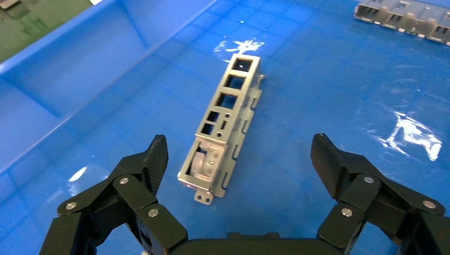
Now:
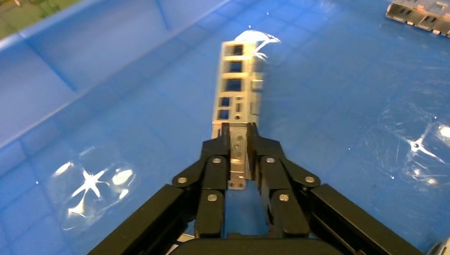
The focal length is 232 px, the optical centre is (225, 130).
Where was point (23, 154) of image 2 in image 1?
[13, 185]
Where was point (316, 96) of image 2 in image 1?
[292, 103]
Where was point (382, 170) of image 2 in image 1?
hidden
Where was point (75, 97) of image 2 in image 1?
[59, 123]
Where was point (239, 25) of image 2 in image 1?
[215, 36]
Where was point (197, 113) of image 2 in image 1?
[180, 129]
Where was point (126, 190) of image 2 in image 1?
hidden
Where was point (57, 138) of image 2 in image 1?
[45, 167]
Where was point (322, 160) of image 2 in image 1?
[301, 166]
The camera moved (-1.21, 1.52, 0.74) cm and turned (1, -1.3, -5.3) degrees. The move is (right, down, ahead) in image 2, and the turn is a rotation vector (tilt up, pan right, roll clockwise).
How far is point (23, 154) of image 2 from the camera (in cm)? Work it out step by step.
Same point in image 1: (13, 185)
Lens distortion: small
With the camera's turn undone = (13, 185) rotated by (-1, 1.3, 5.3) degrees = (17, 169)
Disparity in y = 169 − 154 = 15 px
Pixels from centre = 169 − 130 = 39 px
Depth = (focal length × move down − pixels from centre × move ahead) / disparity = (232 × 1.52 − 39 × 0.74) / 15 = (352.64 − 28.86) / 15 = 323.78 / 15 = 21.6 cm
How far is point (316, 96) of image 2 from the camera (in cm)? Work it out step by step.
Same point in image 1: (292, 103)
Lens distortion: small
With the camera's turn undone = (292, 103) rotated by (-1, 1.3, 5.3) degrees = (300, 113)
Disparity in y = 113 − 96 = 17 px
Pixels from centre = 113 − 130 = -17 px
Depth = (focal length × move down − pixels from centre × move ahead) / disparity = (232 × 1.52 − (-17) × 0.74) / 17 = (352.64 − (-12.58)) / 17 = 365.22 / 17 = 21.5 cm
